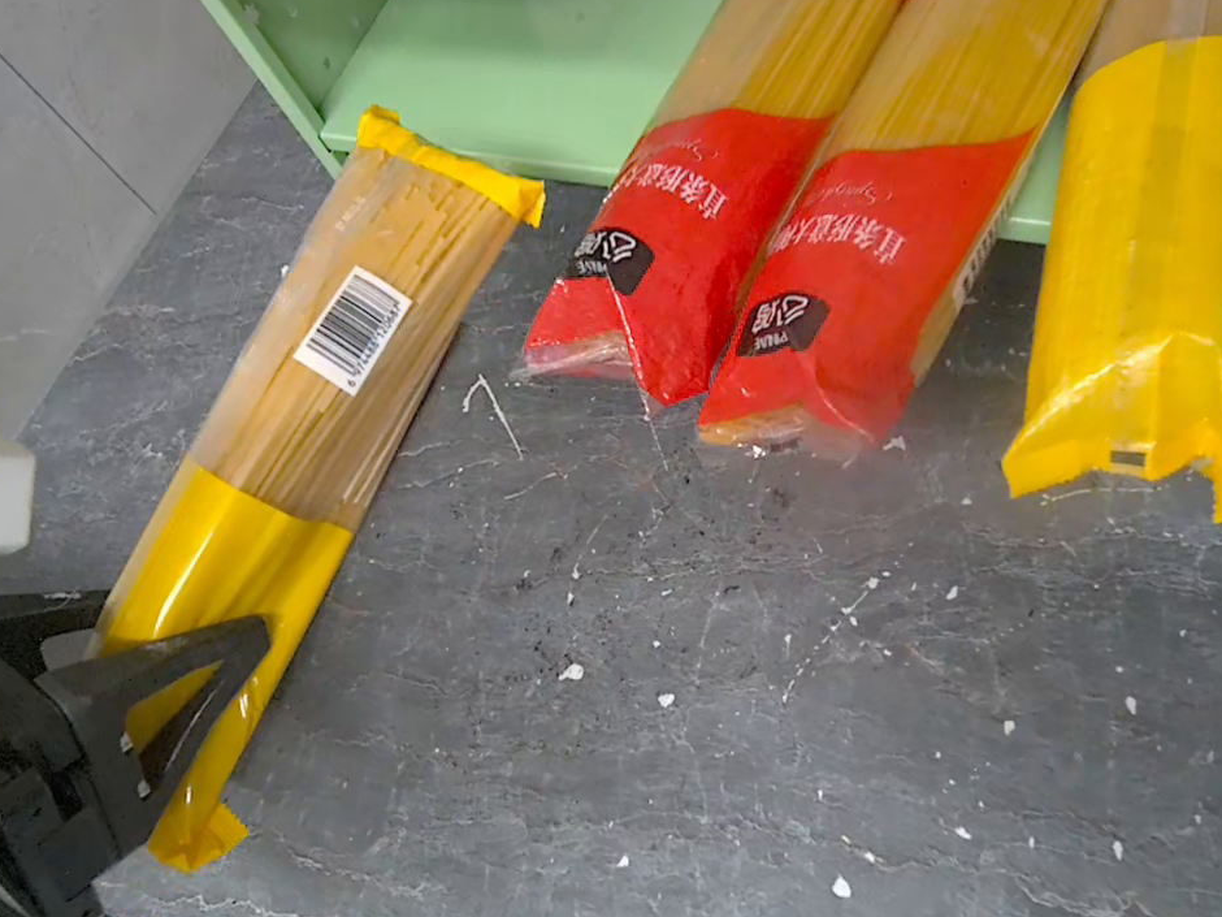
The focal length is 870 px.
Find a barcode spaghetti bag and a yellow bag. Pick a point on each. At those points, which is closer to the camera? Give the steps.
Barcode spaghetti bag: pixel (874, 254), depth ≈ 29.6 cm
Yellow bag: pixel (1168, 254), depth ≈ 26.4 cm
Compare the depths: 26.4 < 29.6
Closer: yellow bag
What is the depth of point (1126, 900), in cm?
34.3
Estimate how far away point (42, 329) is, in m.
0.681
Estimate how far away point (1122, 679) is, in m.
0.376
